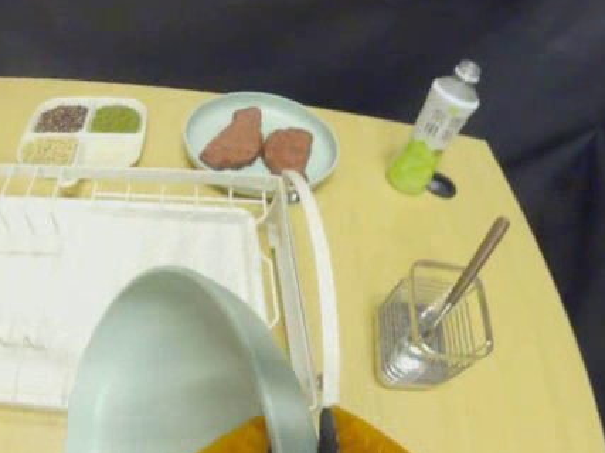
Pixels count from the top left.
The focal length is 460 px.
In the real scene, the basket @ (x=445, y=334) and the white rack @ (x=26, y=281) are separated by 43.0 centimeters, point to point.
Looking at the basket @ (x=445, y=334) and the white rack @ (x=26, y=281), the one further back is the basket.
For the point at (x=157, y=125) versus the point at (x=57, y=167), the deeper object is the point at (x=157, y=125).
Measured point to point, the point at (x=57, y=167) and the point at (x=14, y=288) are 15.5 centimeters apart.
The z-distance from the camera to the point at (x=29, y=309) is 36.3 centimeters.
